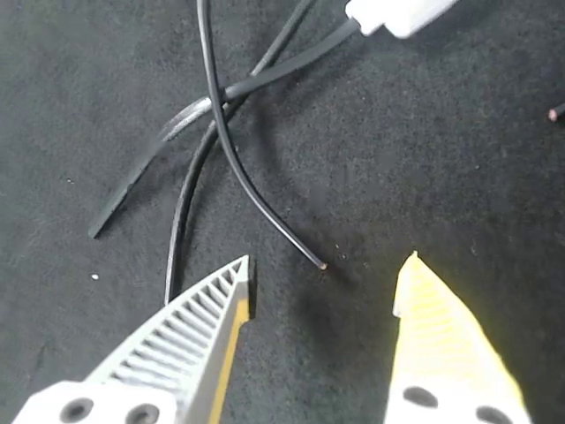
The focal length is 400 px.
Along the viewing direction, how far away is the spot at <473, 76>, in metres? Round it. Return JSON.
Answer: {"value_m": 0.13}
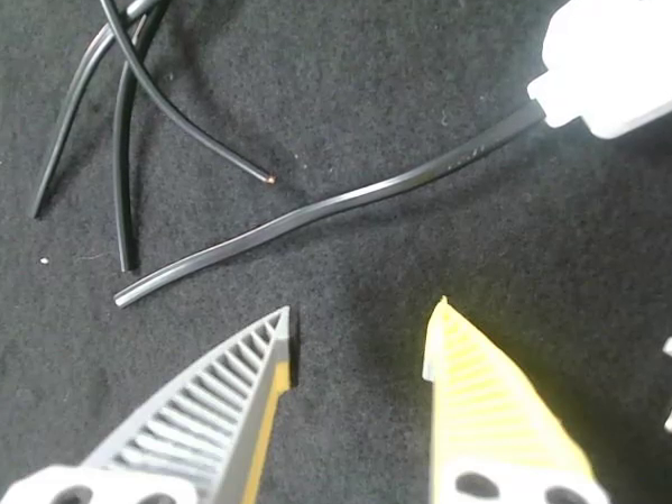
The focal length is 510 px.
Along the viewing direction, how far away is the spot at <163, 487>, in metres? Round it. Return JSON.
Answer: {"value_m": 0.07}
